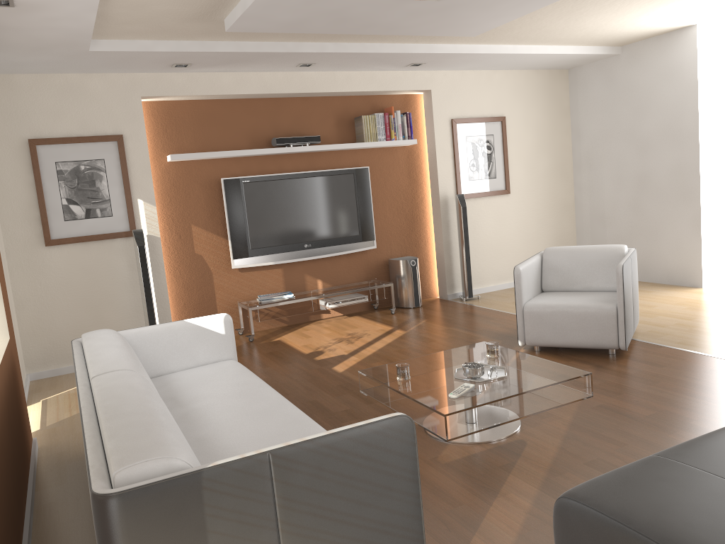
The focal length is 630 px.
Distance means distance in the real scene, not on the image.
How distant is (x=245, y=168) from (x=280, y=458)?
483cm

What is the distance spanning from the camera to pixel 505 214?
24.1 feet

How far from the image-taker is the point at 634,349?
4540 mm

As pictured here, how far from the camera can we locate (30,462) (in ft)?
11.0

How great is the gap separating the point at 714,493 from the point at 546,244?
5990 mm

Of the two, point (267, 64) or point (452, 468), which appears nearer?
point (452, 468)

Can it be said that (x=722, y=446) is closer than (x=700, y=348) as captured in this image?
Yes

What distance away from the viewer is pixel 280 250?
20.8 feet

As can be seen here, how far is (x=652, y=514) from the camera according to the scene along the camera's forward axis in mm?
1796

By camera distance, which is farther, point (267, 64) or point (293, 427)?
point (267, 64)

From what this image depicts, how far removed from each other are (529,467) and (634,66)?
17.7ft

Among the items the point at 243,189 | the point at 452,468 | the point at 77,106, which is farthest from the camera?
the point at 243,189

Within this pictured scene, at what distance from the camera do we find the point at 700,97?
20.2ft

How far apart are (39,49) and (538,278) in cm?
407

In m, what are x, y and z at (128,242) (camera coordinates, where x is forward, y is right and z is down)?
(5.55, -2.07, -0.26)

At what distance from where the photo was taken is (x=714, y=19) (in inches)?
233

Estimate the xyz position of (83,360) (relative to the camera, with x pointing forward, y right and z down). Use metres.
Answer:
(3.03, -1.34, 0.43)

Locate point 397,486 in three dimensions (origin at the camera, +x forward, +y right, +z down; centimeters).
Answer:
(190, 11, 65)

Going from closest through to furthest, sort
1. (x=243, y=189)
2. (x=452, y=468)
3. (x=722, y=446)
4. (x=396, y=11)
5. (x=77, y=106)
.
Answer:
(x=722, y=446), (x=452, y=468), (x=396, y=11), (x=77, y=106), (x=243, y=189)

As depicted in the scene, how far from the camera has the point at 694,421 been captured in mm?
3222

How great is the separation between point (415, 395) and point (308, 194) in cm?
368

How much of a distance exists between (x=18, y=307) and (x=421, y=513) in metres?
4.48

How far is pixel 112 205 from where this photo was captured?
5462 millimetres
